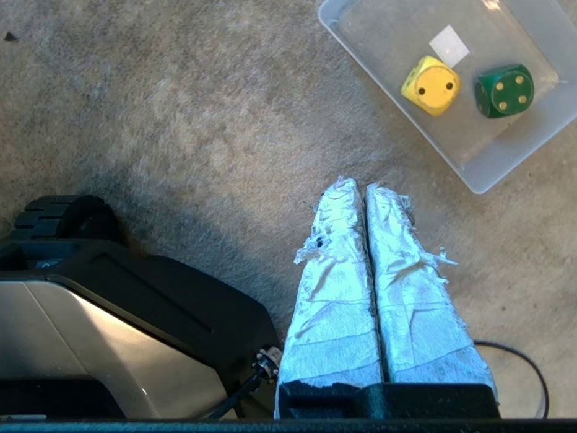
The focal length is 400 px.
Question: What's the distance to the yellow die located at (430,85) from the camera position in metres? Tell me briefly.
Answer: 0.415 meters or so.

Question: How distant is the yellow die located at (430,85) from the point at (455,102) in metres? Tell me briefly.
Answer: About 0.070 meters apart.

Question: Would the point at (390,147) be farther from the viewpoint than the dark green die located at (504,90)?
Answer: yes

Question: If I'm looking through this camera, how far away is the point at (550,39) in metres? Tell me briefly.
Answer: Looks like 0.403 meters.

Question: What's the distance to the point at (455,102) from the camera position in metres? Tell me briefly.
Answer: I'd estimate 0.465 meters.

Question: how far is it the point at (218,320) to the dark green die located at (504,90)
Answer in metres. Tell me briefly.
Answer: Somewhere around 0.392 meters.

